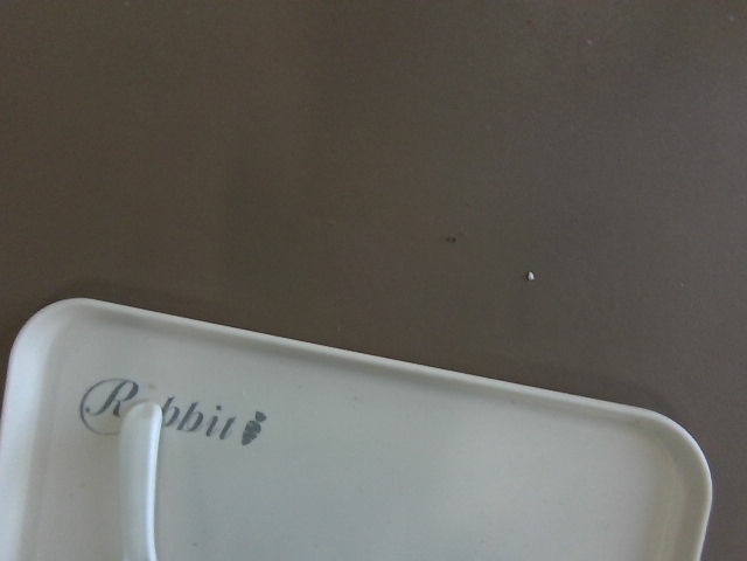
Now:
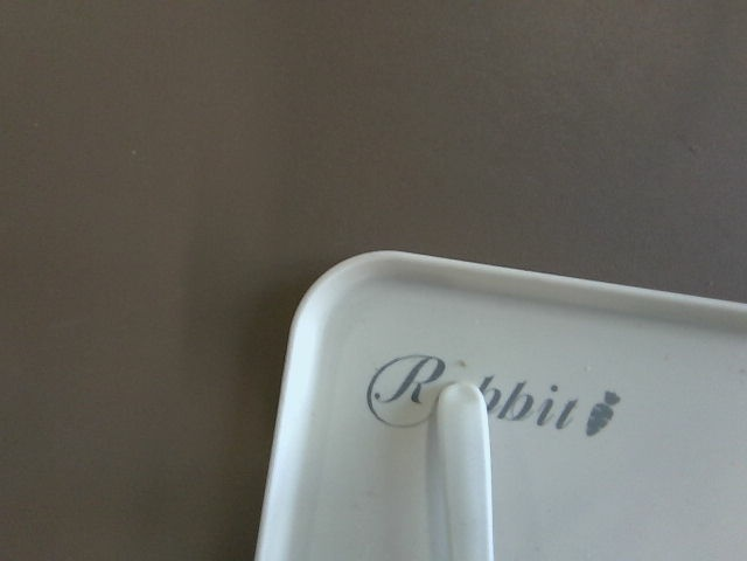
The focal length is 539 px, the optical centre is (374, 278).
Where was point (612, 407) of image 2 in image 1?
[260, 423]
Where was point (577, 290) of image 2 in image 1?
[230, 333]
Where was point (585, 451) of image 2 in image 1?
[239, 457]
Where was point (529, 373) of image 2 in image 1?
[200, 395]
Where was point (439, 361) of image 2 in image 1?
[134, 384]
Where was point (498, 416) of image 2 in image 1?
[177, 428]
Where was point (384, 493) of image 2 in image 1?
[92, 485]
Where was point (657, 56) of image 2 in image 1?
[304, 149]
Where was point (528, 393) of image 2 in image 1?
[199, 411]
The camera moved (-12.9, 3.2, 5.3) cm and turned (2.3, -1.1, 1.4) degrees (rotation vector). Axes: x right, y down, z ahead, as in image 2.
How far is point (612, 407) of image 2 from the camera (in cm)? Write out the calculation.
Match in image 1: (260, 423)
Lens distortion: small
With the camera's turn undone = (260, 423) rotated by (-2.3, 1.1, -1.4) degrees = (273, 449)
Disparity in x = 273 − 612 = -339 px
Pixels from centre = 273 − 374 = -101 px
Depth = (focal length × move right − pixels from centre × move ahead) / disparity = (539 × (-12.9) − (-101) × 5.3) / (-339) = (-6953.1 − (-535.3)) / (-339) = -6417.8 / (-339) = 18.9 cm
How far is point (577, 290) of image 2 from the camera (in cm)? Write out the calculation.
Match in image 1: (230, 333)
Lens distortion: small
With the camera's turn undone = (230, 333) rotated by (-2.3, 1.1, -1.4) degrees = (242, 358)
Disparity in x = 242 − 577 = -335 px
Pixels from centre = 242 − 374 = -132 px
Depth = (focal length × move right − pixels from centre × move ahead) / disparity = (539 × (-12.9) − (-132) × 5.3) / (-335) = (-6953.1 − (-699.6)) / (-335) = -6253.5 / (-335) = 18.7 cm
